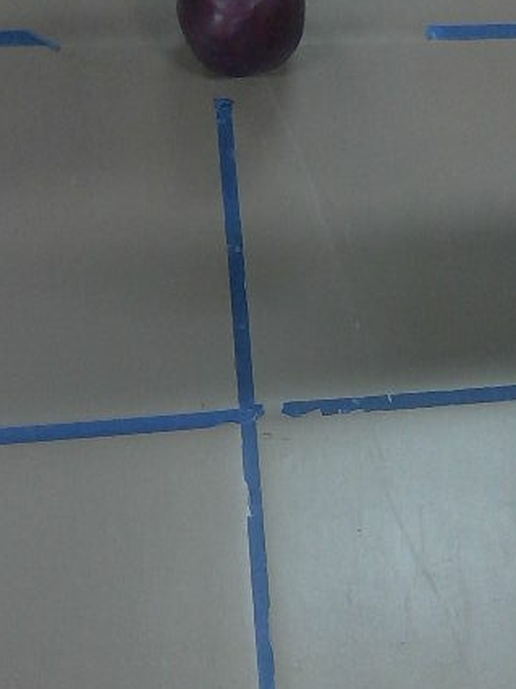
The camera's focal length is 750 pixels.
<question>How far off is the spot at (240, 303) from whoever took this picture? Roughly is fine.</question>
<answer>Estimated at 47 centimeters.</answer>
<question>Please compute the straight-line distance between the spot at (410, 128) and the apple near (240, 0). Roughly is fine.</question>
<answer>Roughly 14 centimeters in a straight line.</answer>
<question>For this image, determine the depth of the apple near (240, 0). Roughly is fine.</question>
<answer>Roughly 41 centimeters from the viewpoint.</answer>
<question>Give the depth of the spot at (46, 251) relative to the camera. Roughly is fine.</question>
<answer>47 centimeters from the camera.</answer>
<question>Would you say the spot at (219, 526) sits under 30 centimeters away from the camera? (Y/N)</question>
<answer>N</answer>
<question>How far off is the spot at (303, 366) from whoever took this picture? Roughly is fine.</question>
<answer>Maybe 47 centimeters.</answer>
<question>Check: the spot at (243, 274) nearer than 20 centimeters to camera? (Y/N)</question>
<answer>N</answer>
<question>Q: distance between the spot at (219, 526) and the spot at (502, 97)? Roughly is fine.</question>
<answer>It comes to 33 centimeters.</answer>
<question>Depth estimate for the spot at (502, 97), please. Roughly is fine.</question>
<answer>I'd say 49 centimeters.</answer>
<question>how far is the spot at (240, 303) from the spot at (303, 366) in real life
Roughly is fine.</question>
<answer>Around 6 centimeters, point to point.</answer>
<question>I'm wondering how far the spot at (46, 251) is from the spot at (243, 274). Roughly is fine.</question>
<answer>My estimate is 12 centimeters.</answer>
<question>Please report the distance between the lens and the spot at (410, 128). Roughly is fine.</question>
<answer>Looks like 48 centimeters.</answer>
